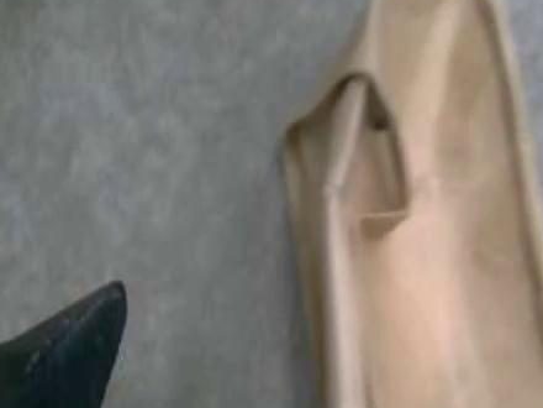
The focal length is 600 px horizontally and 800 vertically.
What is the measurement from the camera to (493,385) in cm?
20.1

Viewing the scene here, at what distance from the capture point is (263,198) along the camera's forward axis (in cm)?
22.8

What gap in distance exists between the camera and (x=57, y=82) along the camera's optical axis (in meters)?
0.235

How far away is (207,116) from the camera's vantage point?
0.233 meters

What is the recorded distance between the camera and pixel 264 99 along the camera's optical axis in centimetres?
23.3

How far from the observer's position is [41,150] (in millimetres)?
232

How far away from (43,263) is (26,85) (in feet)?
0.164

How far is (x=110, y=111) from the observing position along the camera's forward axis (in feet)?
0.767

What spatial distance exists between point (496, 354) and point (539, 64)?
91 millimetres

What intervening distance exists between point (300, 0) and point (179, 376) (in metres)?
0.116

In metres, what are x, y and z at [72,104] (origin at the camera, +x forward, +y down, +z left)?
(0.234, -0.027, 0.072)

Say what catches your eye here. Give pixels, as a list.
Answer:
- brown paper bag (448,391)

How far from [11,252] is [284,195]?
9.9 cm

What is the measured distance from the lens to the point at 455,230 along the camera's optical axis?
0.209 m

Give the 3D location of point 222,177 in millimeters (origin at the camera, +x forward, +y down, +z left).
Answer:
(230, -7, 17)
